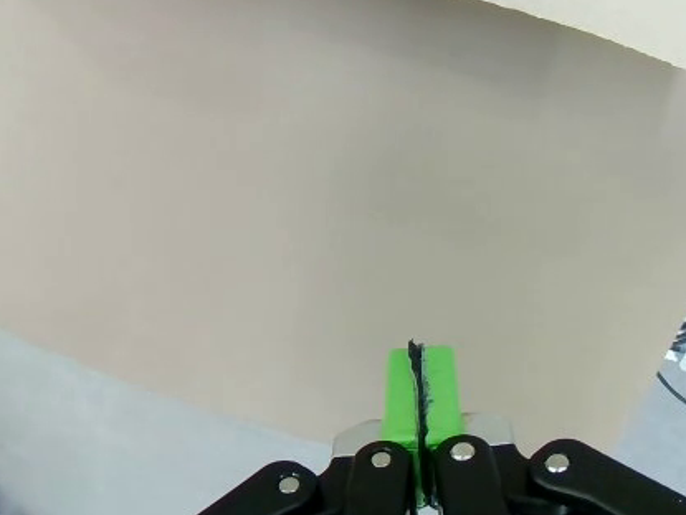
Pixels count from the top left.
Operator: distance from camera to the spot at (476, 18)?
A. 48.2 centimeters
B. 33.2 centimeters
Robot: B. 33.2 centimeters
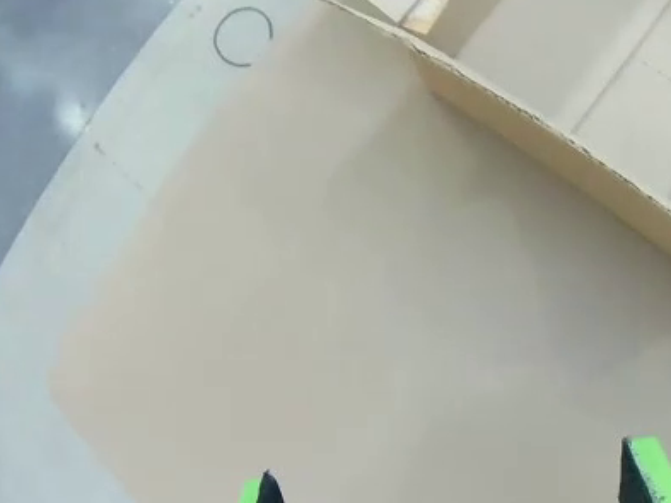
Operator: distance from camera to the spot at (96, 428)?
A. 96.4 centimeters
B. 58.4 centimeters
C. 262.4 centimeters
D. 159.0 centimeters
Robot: B. 58.4 centimeters
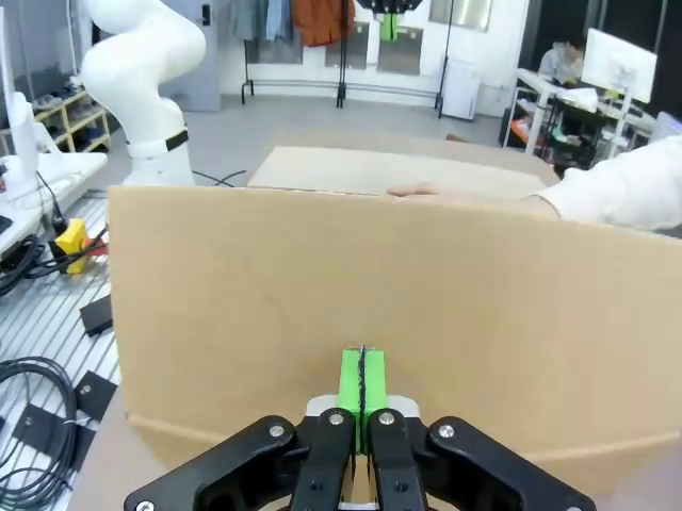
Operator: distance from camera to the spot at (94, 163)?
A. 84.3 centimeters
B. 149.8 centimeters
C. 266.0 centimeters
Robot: A. 84.3 centimeters
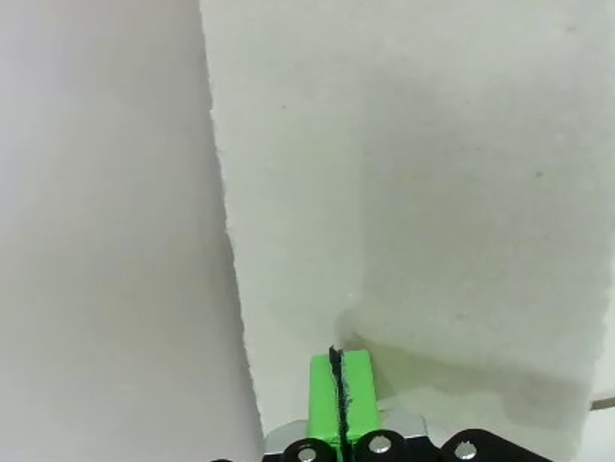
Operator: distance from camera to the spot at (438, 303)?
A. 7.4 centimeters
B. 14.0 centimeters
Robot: B. 14.0 centimeters
